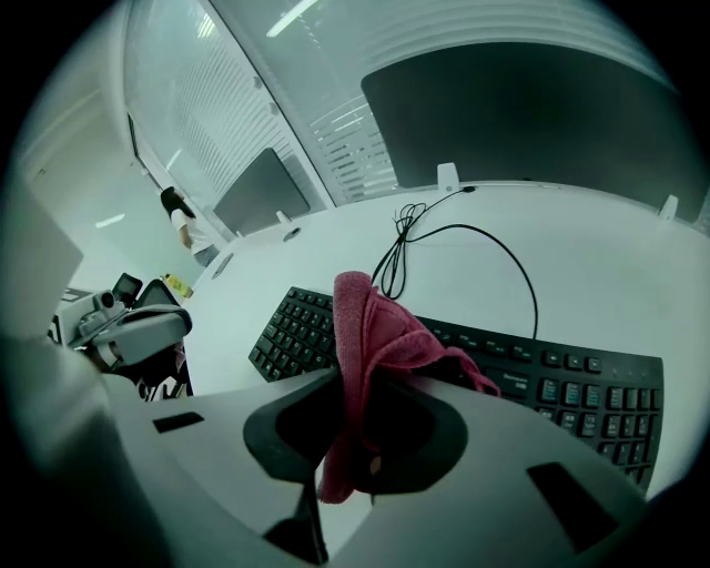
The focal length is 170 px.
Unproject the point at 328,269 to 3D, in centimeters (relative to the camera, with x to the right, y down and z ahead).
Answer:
(-5.0, -2.9, 28.6)

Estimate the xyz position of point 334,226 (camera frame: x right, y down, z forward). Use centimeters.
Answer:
(-5.7, -14.5, 39.4)

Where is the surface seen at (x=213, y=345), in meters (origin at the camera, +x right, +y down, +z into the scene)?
(-0.334, 0.138, 0.304)

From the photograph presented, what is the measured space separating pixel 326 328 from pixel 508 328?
6.88 inches

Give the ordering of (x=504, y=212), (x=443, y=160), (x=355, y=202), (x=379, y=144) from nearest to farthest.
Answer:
(x=504, y=212), (x=443, y=160), (x=379, y=144), (x=355, y=202)

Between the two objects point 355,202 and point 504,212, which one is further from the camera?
point 355,202

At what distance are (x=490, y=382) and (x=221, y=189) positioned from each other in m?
1.148

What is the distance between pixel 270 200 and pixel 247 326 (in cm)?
48.9

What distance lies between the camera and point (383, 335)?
0.338 feet

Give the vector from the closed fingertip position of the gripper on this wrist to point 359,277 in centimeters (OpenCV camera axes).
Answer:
(0.8, -5.9, 0.9)

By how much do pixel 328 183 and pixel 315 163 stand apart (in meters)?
0.068

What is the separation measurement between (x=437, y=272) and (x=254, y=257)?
57.2cm

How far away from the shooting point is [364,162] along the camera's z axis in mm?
351

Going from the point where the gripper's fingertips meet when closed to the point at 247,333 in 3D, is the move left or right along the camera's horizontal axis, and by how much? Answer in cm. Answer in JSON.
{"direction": "left", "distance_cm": 19.8}

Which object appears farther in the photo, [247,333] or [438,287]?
[247,333]

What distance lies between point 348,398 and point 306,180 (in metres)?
0.563

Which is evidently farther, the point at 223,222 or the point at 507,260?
the point at 223,222

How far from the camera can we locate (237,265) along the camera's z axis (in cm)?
57.3

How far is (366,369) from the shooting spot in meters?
0.095

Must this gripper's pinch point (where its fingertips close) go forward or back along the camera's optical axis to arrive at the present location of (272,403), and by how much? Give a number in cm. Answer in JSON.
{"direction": "back", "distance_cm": 5.2}

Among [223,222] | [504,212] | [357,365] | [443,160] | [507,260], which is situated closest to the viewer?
[357,365]

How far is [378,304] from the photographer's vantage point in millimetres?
108

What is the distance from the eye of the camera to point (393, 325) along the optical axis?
0.105m

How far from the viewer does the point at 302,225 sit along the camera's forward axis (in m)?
0.506

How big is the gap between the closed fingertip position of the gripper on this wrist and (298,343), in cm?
9.4

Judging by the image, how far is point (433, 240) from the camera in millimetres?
223

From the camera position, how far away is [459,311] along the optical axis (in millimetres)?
147
